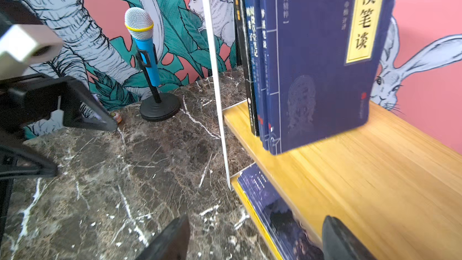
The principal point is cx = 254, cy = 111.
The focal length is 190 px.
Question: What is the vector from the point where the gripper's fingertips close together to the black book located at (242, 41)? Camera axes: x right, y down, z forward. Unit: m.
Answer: (-0.009, -0.120, 0.079)

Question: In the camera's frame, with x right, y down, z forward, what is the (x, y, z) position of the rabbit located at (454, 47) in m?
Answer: (0.322, -0.111, 0.299)

